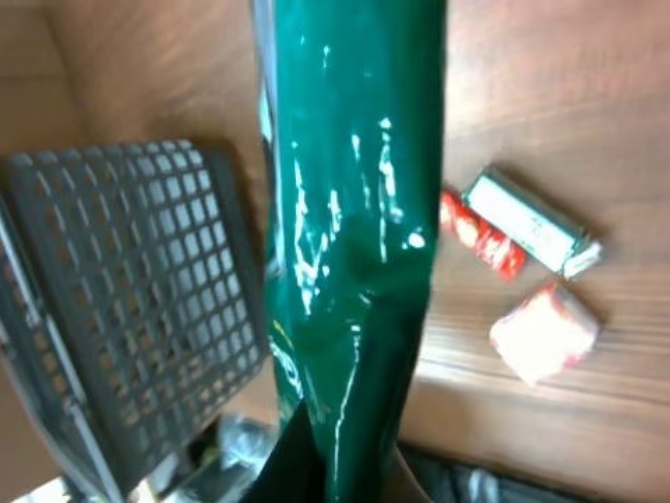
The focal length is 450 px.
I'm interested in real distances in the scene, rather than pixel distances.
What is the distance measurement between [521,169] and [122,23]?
606 millimetres

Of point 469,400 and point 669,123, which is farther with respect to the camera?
point 469,400

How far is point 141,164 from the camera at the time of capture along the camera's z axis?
500 millimetres

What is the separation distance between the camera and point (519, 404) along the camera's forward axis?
43.5 cm

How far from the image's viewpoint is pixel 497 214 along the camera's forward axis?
0.352 metres

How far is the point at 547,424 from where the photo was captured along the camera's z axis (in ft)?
1.385

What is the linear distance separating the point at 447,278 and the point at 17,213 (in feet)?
1.286

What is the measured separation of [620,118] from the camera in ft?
1.009

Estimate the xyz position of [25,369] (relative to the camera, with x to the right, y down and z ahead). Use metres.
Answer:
(-0.427, 0.163, 0.622)

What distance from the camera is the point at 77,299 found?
0.433 metres

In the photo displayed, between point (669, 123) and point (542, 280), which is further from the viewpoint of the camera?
point (542, 280)

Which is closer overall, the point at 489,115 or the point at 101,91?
the point at 489,115

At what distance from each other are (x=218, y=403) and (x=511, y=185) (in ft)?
1.451

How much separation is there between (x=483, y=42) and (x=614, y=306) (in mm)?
229

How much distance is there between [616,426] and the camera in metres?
0.381

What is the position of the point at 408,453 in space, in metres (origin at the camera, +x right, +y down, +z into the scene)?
(0.087, 0.238, 0.534)

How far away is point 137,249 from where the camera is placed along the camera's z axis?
491 millimetres

